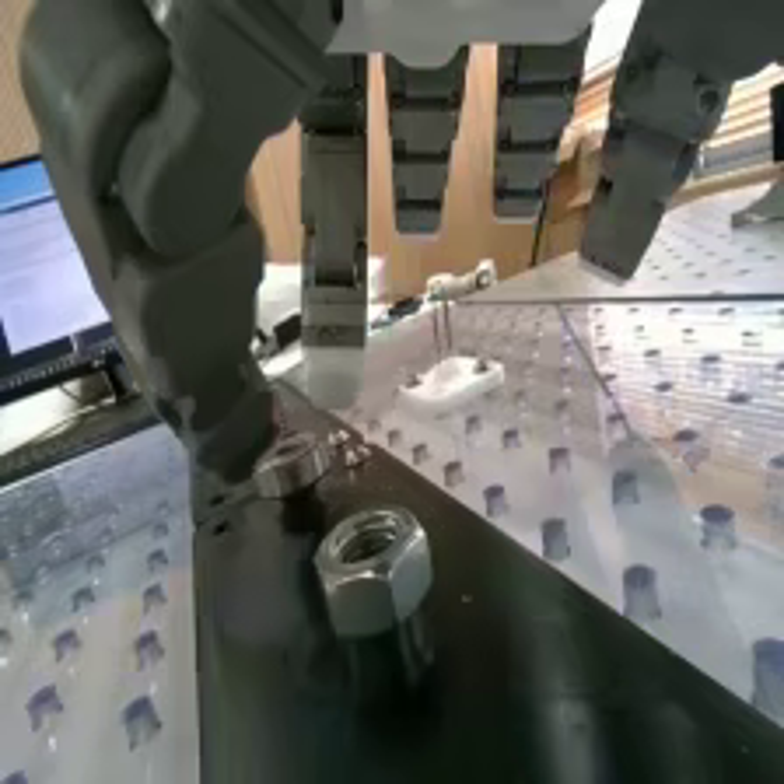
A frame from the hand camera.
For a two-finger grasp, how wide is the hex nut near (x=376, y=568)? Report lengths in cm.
1.8cm, roughly.

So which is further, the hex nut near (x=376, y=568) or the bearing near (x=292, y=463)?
The bearing lies farther out.

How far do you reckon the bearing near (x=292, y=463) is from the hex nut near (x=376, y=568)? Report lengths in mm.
Roughly 65mm in a straight line.

